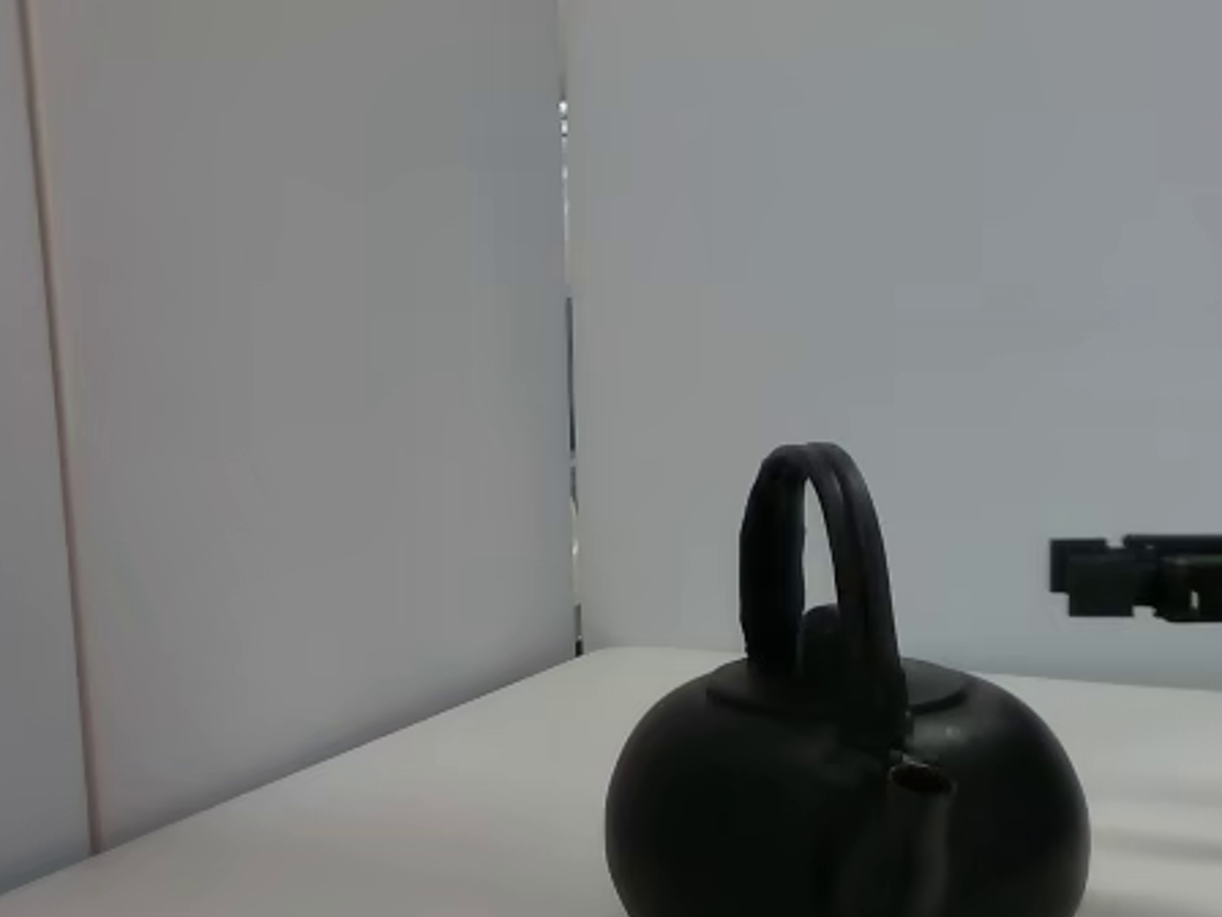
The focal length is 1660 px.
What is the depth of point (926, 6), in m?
0.803
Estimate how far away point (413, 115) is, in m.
0.793
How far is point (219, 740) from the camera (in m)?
0.704
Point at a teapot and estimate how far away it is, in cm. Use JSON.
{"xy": [849, 822], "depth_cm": 40.6}
